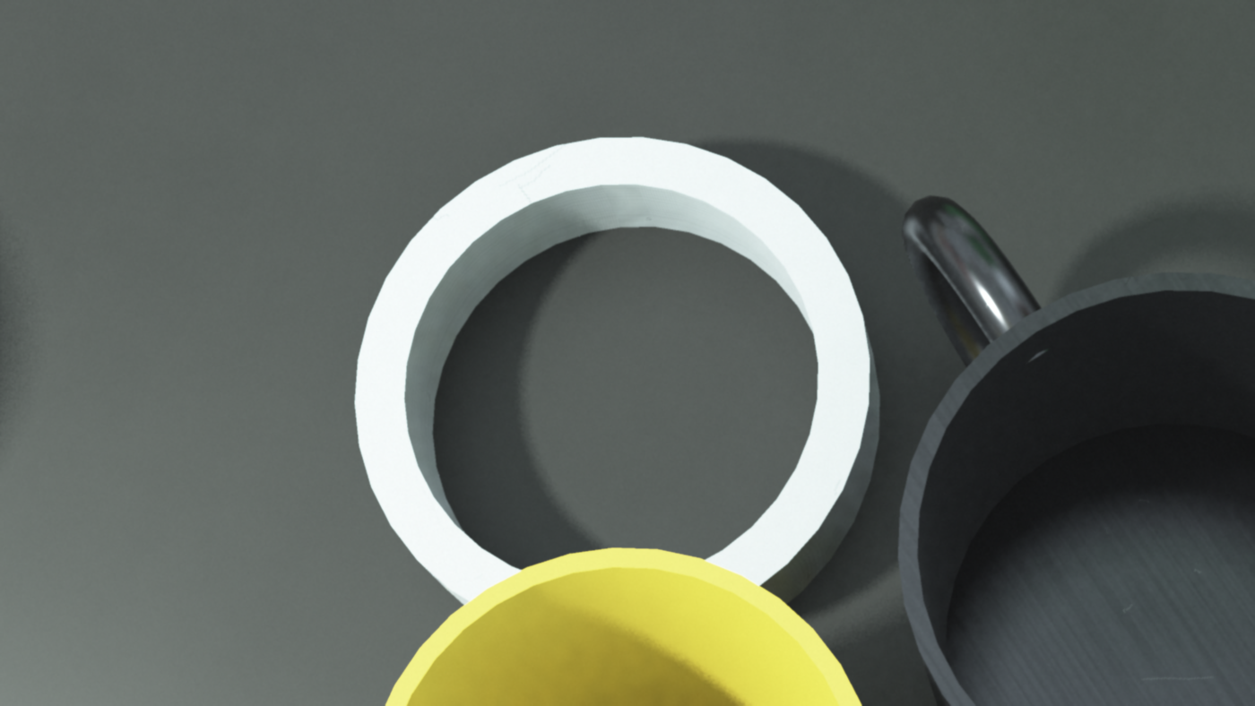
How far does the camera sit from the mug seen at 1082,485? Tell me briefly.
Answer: The camera is 54.3 centimetres from the mug seen at 1082,485.
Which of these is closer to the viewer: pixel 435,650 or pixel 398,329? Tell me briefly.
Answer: Pixel 435,650 is nearer.
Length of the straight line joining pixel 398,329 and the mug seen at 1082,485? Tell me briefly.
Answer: Just about 12.8 centimetres.
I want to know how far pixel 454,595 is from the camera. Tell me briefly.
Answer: Around 55.6 centimetres.
